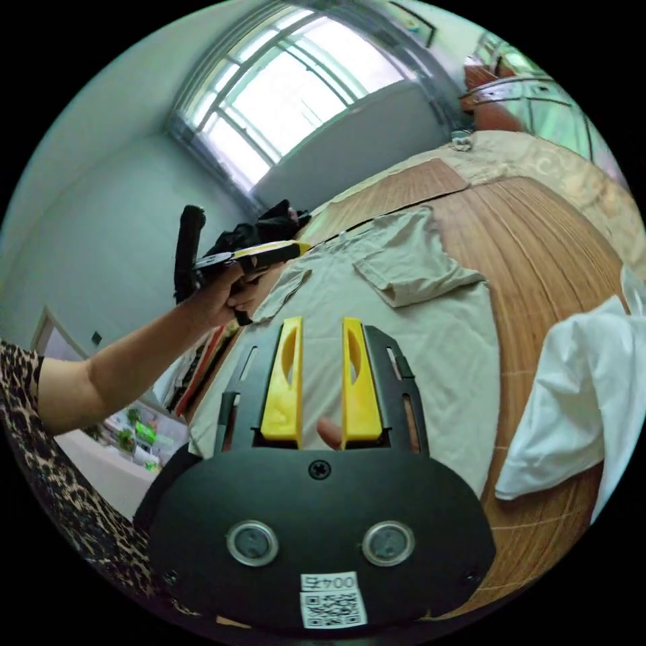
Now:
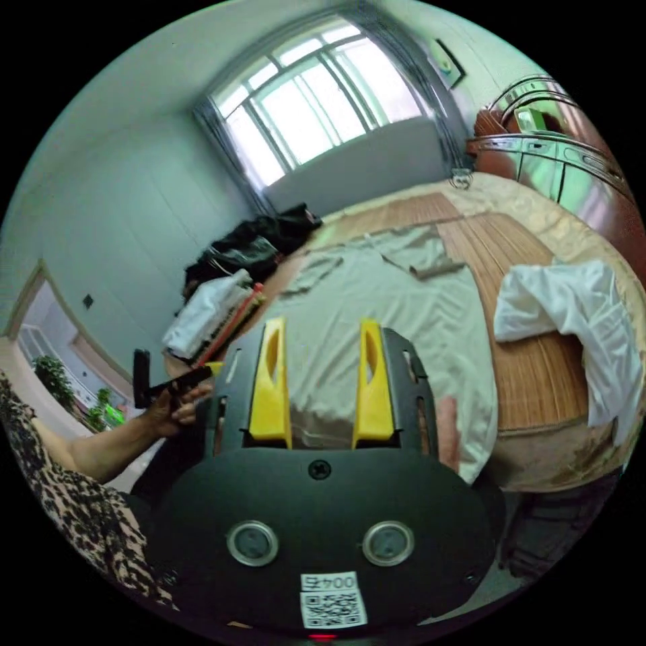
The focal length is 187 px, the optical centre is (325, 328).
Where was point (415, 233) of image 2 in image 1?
[403, 220]
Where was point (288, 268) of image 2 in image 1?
[267, 281]
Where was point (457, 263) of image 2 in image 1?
[463, 279]
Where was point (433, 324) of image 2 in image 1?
hidden
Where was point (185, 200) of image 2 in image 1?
[174, 218]
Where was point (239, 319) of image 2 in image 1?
[212, 356]
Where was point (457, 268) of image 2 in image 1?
[465, 289]
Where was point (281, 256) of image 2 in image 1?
[263, 267]
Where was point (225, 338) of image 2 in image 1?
[201, 379]
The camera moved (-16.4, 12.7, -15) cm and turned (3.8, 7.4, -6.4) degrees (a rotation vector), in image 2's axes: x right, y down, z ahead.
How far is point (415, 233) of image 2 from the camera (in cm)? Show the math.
In image 1: (403, 220)
Lens distortion: too large to triangulate
Depth by eye ≈ 60.0 cm
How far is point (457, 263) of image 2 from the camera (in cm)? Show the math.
In image 1: (463, 279)
Lens distortion: too large to triangulate
Depth by eye ≈ 37.9 cm
